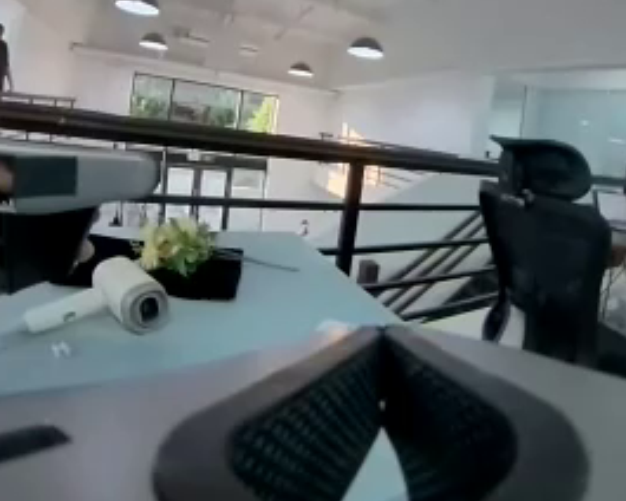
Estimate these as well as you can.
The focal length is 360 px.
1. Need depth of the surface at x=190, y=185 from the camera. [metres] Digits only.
7.48
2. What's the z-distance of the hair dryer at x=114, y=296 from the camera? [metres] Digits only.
0.49
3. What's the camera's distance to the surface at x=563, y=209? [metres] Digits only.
0.72
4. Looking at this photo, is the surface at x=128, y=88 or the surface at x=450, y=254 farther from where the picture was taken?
surface at x=128, y=88
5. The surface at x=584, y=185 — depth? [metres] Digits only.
0.68
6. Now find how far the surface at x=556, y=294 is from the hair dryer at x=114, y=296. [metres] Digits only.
0.98
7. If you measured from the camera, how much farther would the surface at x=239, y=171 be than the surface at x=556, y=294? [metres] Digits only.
6.43
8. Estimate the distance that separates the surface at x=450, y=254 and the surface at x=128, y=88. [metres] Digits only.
6.08
